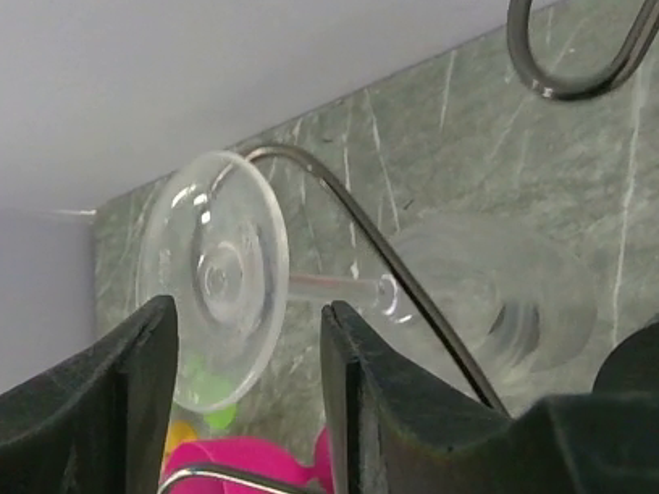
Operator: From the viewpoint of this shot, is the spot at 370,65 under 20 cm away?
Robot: No.
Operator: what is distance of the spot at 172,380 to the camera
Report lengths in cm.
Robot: Approximately 13.5 cm.
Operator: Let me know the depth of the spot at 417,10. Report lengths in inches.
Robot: Approximately 18.1 in.
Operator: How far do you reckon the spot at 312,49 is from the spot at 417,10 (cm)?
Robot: Approximately 8.8 cm.
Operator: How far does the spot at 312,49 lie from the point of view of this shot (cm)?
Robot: Approximately 50.1 cm.
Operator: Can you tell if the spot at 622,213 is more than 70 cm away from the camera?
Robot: No.
